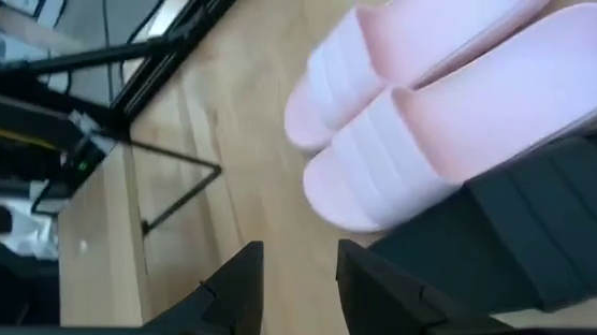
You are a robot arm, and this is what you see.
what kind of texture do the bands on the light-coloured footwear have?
the bands have raised ridges running across them.
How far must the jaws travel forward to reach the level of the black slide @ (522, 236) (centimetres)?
8.9
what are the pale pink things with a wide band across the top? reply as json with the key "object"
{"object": "slide sandals"}
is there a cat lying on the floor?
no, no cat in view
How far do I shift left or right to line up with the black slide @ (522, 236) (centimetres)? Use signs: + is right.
14.4
